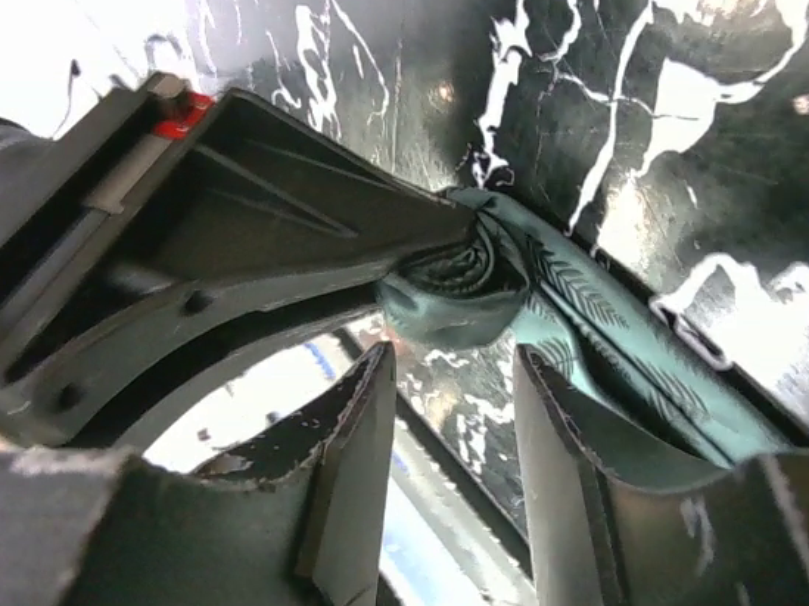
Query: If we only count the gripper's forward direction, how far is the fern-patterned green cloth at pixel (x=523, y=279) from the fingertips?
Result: approx. 2.7cm
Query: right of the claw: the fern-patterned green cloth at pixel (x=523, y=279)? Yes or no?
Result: yes
